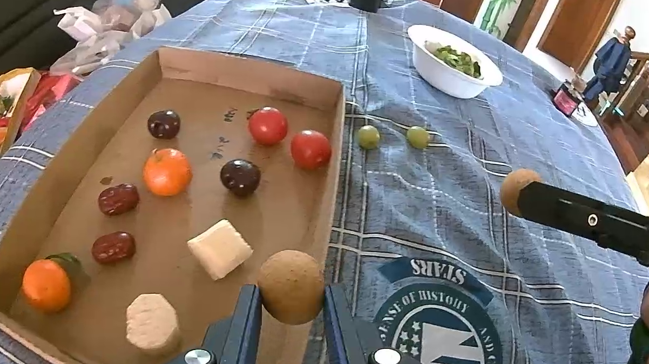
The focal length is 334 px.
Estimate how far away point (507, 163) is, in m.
0.330
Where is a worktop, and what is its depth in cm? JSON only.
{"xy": [443, 201], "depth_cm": 28.2}
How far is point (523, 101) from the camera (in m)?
0.471
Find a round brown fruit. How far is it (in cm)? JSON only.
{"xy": [291, 292], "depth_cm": 11.4}
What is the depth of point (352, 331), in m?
0.091
